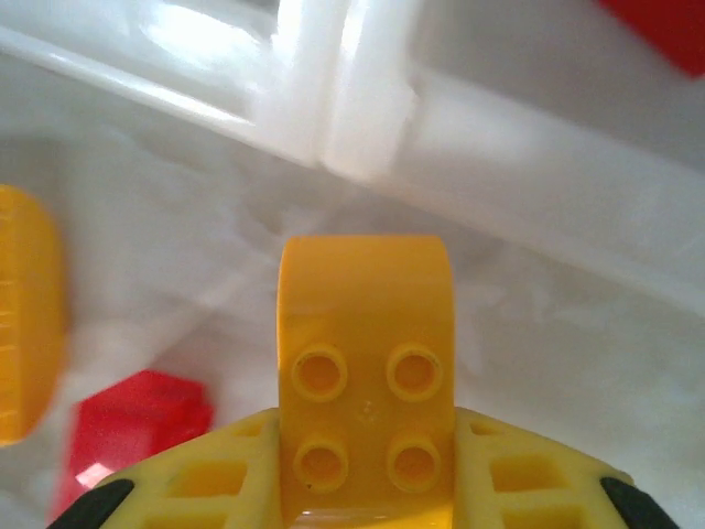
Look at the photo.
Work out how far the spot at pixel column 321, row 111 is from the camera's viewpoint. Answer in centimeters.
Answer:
8.2 centimeters
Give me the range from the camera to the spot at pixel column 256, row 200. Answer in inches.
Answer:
4.9 inches
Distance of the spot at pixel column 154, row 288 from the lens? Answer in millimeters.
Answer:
126 millimeters
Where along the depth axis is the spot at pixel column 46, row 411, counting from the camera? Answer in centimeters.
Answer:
11.5 centimeters
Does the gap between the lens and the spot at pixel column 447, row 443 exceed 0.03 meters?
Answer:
Yes
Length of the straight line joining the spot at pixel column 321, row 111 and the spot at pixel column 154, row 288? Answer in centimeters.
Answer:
7.6 centimeters
